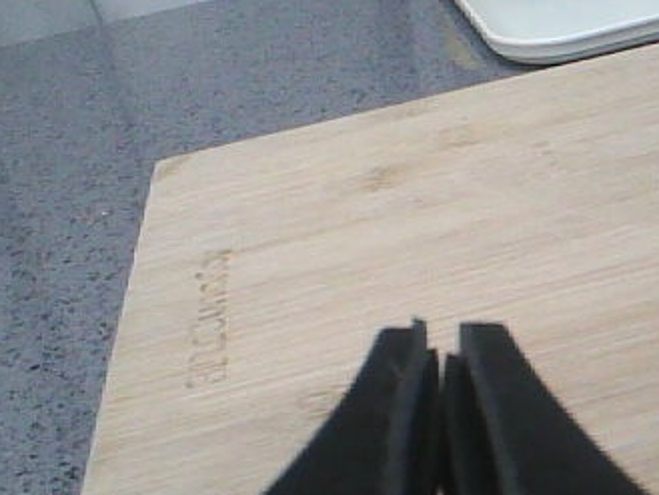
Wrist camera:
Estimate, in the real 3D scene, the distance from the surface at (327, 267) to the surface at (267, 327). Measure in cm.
2.9 centimetres

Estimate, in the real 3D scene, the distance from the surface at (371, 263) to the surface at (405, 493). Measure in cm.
19.0 centimetres

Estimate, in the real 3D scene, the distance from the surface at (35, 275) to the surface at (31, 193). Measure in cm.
8.0 centimetres

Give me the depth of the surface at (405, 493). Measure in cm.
8.5 centimetres

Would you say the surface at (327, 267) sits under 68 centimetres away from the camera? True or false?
true

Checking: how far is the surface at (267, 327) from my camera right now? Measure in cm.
25.8 centimetres

